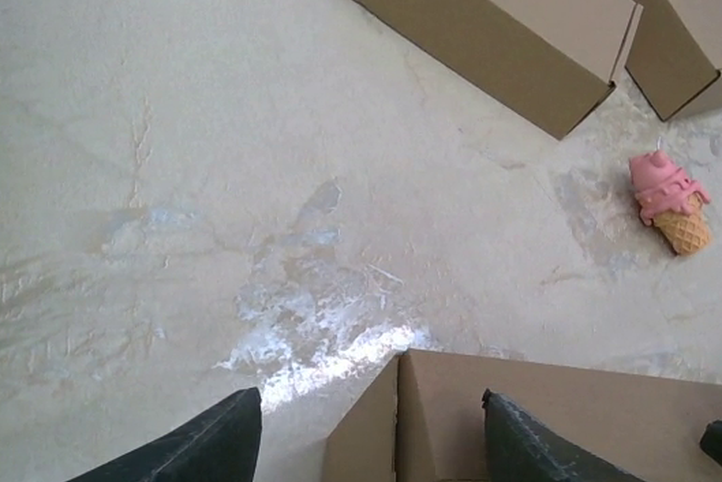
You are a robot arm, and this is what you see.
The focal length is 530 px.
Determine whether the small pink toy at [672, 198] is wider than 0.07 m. No.
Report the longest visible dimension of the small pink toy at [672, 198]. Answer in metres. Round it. ~0.07 m.
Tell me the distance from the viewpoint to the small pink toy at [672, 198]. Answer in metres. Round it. ~0.34 m.
